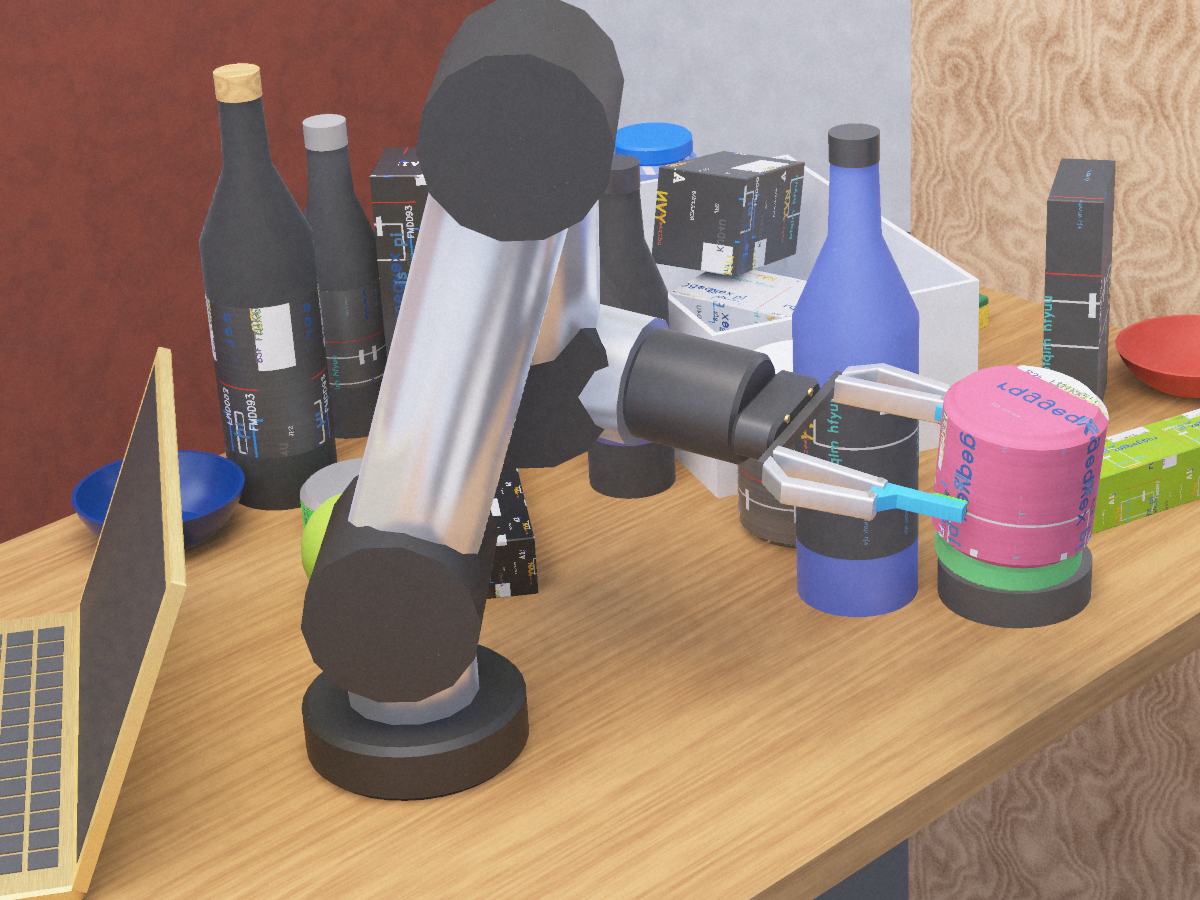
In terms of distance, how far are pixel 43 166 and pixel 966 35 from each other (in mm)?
796

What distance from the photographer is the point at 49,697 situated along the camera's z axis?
1482 mm

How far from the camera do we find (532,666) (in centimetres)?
151.1

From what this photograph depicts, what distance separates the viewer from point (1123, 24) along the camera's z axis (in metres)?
2.053

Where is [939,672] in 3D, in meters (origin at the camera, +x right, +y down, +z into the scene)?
(0.201, 0.132, 1.481)

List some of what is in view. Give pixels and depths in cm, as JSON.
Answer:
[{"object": "jar", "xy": [1019, 475], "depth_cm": 129.1}]

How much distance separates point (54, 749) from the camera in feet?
4.690

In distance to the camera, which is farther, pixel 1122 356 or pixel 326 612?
pixel 1122 356

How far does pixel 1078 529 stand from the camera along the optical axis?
1321 mm

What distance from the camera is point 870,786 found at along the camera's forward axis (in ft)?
4.516

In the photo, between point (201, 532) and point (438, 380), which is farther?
point (201, 532)

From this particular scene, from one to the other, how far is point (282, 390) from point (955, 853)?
1139mm

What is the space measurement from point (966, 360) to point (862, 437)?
0.267m

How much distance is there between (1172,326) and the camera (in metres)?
1.863

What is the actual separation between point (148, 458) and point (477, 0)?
996mm

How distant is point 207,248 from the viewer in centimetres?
165.0

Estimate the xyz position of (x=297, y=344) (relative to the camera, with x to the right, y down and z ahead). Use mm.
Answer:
(-202, -70, 1673)

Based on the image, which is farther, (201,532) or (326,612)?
(201,532)
